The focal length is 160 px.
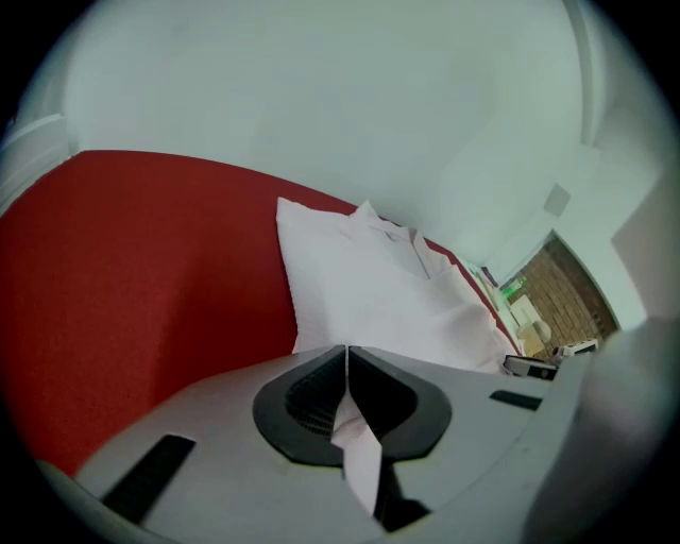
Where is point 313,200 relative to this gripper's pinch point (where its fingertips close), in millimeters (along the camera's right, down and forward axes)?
(-62, -176, 161)

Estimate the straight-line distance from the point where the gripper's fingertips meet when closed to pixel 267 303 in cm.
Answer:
7.3

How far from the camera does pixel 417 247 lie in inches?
14.45

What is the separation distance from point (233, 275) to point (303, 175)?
9.71 inches

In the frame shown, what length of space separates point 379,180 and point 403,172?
0.198 ft

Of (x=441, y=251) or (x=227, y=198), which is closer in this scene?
(x=227, y=198)

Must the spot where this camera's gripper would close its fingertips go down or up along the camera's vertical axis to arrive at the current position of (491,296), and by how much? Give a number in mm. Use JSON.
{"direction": "down", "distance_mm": 64}

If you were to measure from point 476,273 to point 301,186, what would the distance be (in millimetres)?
852

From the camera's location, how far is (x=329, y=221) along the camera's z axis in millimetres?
222

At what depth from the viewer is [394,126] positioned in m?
0.243

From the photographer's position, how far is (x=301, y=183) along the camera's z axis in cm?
28.7

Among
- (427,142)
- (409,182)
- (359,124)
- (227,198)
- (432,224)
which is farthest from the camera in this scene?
(432,224)

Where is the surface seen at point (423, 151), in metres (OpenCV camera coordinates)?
(0.177, -0.264, 0.292)

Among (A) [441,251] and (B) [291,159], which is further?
(A) [441,251]

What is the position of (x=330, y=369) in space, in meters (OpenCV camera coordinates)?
(-0.008, 0.061, 0.088)

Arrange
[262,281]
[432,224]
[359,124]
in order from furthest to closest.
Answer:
[432,224], [359,124], [262,281]

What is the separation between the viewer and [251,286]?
4.58 inches

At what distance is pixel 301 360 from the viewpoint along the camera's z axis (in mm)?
86

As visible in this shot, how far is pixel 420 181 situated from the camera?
1.148 ft

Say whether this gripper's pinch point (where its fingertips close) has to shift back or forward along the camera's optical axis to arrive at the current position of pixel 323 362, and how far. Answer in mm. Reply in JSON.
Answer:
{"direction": "back", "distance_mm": 26}

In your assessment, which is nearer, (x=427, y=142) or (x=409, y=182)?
(x=427, y=142)

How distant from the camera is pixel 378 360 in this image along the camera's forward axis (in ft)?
0.279

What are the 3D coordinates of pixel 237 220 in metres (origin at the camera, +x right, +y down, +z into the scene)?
(-0.112, -0.051, 0.146)

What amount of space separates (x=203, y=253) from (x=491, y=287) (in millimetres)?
1101

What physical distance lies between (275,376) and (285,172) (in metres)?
0.313

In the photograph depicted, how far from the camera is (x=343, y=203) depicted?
1.093 feet

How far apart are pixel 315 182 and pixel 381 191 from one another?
15.7cm
